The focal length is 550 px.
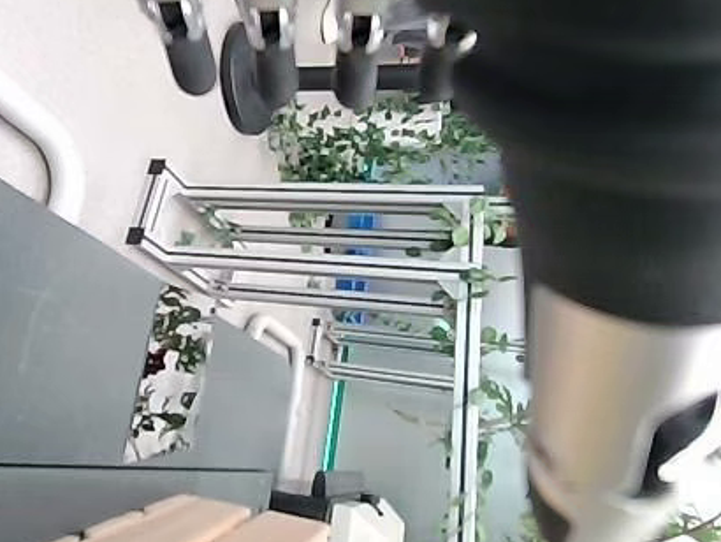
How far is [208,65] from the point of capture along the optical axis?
16.1 centimetres

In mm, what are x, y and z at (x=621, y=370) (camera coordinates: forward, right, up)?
(68, 31, -12)

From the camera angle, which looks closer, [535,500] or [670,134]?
[670,134]

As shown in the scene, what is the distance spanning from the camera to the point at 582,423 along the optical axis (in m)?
0.07

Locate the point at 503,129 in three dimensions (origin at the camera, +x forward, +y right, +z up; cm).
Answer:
(6.4, 1.6, 1.6)

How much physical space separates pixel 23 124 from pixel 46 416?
65.9 cm

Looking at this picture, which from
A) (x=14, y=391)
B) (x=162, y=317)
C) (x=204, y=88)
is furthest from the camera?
(x=162, y=317)

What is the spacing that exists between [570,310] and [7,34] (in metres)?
0.99

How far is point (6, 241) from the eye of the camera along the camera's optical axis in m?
0.30

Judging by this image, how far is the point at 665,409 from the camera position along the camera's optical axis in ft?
0.23

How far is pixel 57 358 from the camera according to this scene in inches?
13.44

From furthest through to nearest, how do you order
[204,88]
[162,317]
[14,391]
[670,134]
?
[162,317]
[14,391]
[204,88]
[670,134]

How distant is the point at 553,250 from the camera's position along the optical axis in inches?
2.61

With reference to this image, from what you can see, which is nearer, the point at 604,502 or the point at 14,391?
the point at 604,502

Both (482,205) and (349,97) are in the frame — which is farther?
(482,205)

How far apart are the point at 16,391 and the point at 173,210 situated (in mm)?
987

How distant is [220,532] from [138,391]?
0.13m

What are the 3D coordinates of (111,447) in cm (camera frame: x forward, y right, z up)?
(40.5, -18.3, -13.0)

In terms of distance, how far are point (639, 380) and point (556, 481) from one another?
0.02 m

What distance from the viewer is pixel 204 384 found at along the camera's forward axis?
54.0cm

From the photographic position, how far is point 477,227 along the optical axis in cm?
103.4

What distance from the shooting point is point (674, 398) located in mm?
68
